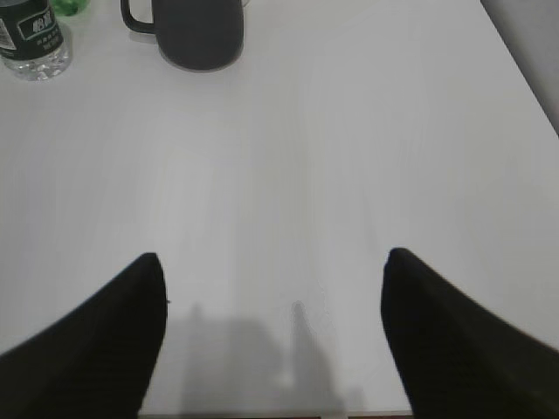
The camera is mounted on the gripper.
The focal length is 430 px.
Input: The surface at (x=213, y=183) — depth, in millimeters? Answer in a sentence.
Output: The distance from the camera to the surface at (x=213, y=183) is 349 millimeters.
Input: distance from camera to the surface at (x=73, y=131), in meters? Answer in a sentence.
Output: The estimated depth of the surface at (x=73, y=131) from the camera is 0.373 meters.
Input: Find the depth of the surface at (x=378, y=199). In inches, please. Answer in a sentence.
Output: From where the picture was taken, the surface at (x=378, y=199) is about 13.8 inches away.
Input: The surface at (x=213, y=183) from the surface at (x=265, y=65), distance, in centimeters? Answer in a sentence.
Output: distance from the surface at (x=213, y=183) to the surface at (x=265, y=65) is roughly 15.7 centimeters
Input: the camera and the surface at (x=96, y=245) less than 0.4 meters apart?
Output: yes
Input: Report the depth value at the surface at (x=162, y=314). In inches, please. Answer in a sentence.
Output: From where the picture was taken, the surface at (x=162, y=314) is about 4.5 inches away.
